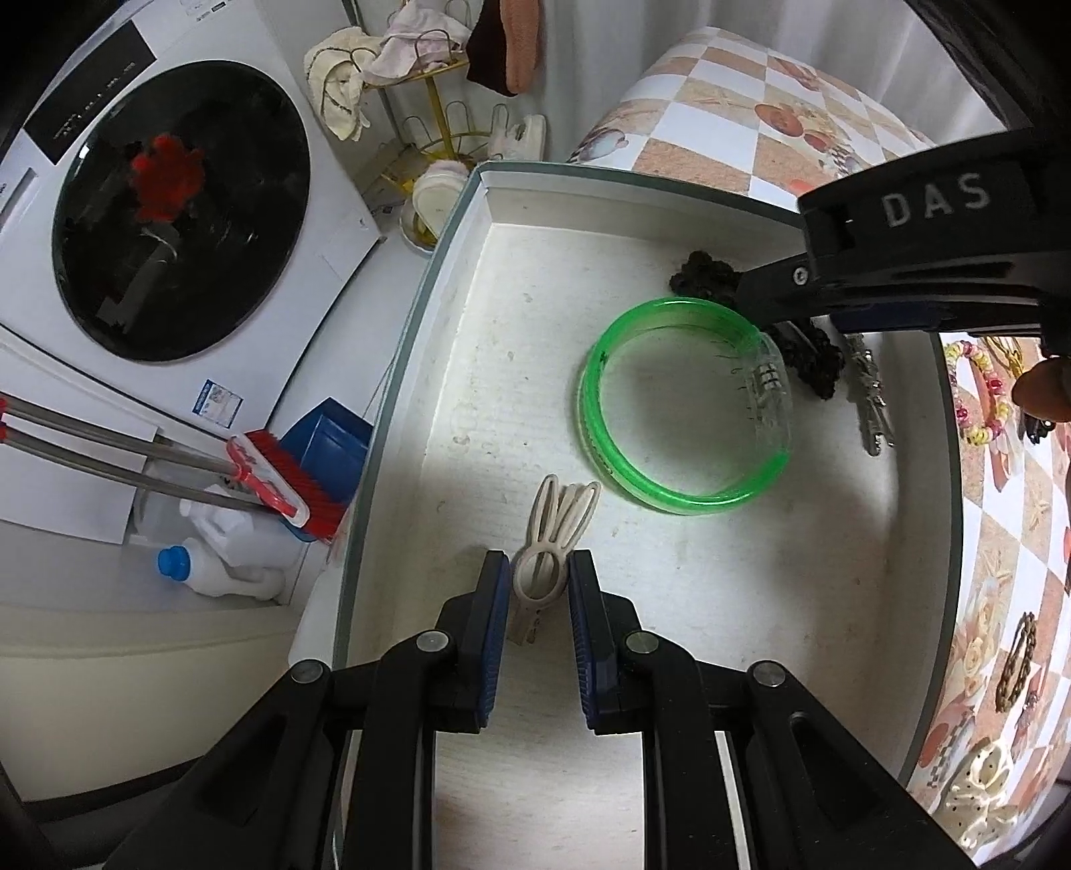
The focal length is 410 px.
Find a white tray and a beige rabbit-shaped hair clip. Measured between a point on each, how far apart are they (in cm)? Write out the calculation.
White tray: pixel (429, 375), depth ≈ 13.8 cm
Beige rabbit-shaped hair clip: pixel (553, 536), depth ≈ 13.0 cm
Difference across the image ≈ 6.8 cm
Depth difference = 13.8 − 13.0 = 0.8 cm
Total distance = √(difference across the image² + depth difference²) = √(6.8² + 0.8²) = 6.8 cm
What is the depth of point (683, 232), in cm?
15.1
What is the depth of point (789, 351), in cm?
13.4
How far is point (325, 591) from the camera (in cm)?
14.5
